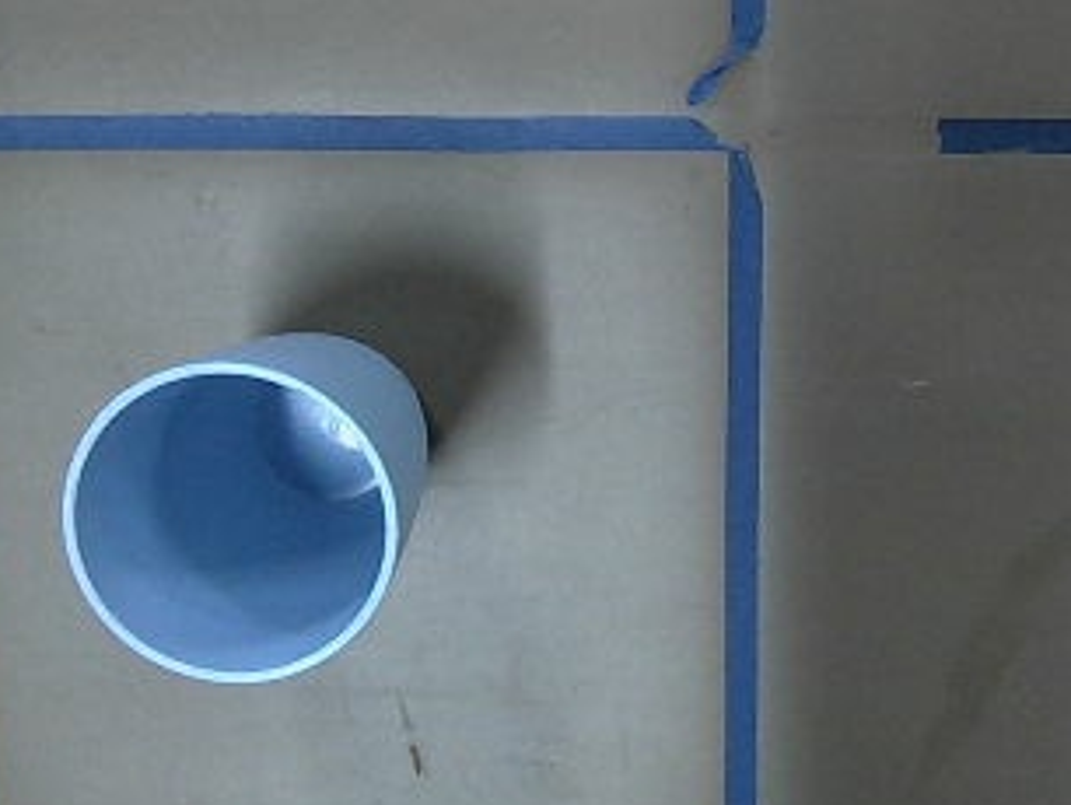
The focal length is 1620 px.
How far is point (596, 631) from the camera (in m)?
0.497
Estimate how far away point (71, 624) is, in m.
0.494
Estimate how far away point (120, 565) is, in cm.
39.8
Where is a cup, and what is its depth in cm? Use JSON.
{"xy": [243, 491], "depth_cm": 46.5}
